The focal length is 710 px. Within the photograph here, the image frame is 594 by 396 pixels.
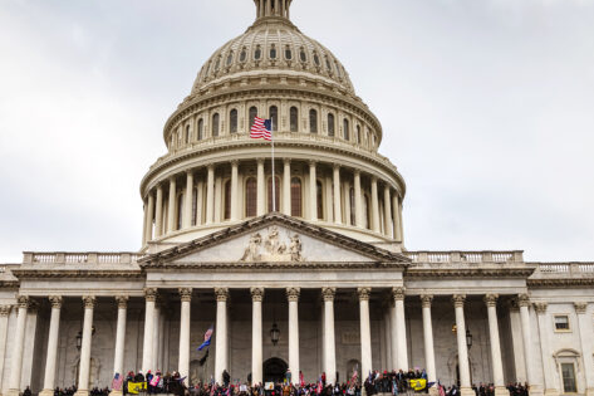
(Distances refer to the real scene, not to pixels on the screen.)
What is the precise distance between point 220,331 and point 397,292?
463 inches

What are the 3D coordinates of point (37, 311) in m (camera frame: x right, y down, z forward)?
(-17.82, 7.74, 47.95)

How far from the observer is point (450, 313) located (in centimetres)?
5207

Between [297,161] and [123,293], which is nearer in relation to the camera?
[123,293]

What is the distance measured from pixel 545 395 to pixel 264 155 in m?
29.5

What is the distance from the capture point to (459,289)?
1918 inches

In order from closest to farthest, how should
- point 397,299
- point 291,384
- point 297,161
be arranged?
point 291,384 < point 397,299 < point 297,161

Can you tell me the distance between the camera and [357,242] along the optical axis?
47.0 metres

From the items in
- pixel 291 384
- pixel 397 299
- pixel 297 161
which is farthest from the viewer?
pixel 297 161

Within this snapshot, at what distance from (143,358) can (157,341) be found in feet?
12.8

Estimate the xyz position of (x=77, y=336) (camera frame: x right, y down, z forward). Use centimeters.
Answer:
(-1566, 983, 4988)

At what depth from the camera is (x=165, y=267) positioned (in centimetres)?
4601

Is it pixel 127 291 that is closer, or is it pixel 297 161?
pixel 127 291

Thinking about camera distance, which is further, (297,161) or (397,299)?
(297,161)

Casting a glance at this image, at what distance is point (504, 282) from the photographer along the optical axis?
4907cm

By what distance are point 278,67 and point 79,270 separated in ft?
108

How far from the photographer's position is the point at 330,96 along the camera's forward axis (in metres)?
69.3

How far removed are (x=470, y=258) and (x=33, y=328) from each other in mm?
30503

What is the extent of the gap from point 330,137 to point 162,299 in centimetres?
2590

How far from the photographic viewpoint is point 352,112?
71345mm

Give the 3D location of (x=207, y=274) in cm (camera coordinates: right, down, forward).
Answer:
(-582, 500, 4615)

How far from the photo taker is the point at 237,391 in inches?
1528

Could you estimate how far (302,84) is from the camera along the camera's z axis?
69450mm
